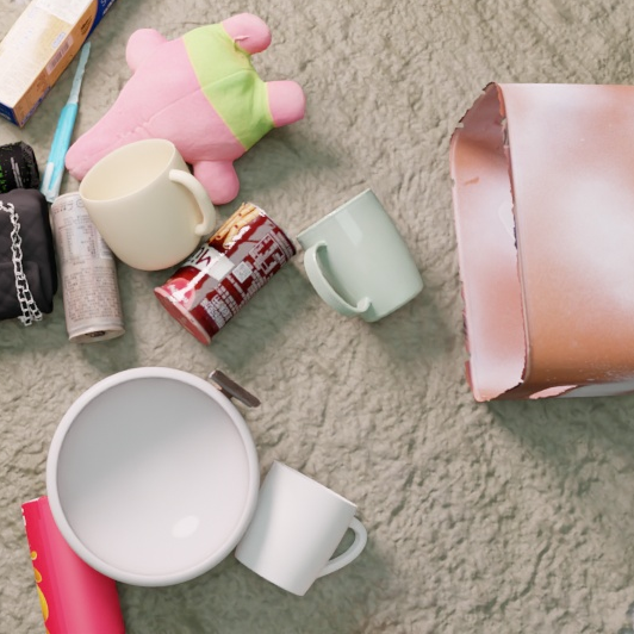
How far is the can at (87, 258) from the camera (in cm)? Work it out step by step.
Edge pixels: (73, 192), (96, 341)
Actual size ≈ 14.2 cm
Apparent size = sqrt((96 - 73)^2 + (341 - 192)^2) = 151 px
Focal length ≈ 1090 px
Depth = focal length * actual size / apparent size = 1090 * 14.2 / 151 = 102.5 cm
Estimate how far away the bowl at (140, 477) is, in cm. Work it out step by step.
Edge pixels: (152, 366), (152, 587)
Actual size ≈ 18.7 cm
Apparent size = 587 - 366 = 221 px
Depth = focal length * actual size / apparent size = 1090 * 18.7 / 221 = 92.2 cm
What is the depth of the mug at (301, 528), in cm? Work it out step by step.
Edge pixels: (259, 492), (363, 550)
Actual size ≈ 10.3 cm
Apparent size = sqrt((363 - 259)^2 + (550 - 492)^2) = 119 px
Depth = focal length * actual size / apparent size = 1090 * 10.3 / 119 = 94.3 cm
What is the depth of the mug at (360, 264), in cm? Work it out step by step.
Edge pixels: (327, 214), (390, 313)
Actual size ≈ 10.7 cm
Apparent size = sqrt((390 - 327)^2 + (313 - 214)^2) = 117 px
Depth = focal length * actual size / apparent size = 1090 * 10.7 / 117 = 99.7 cm
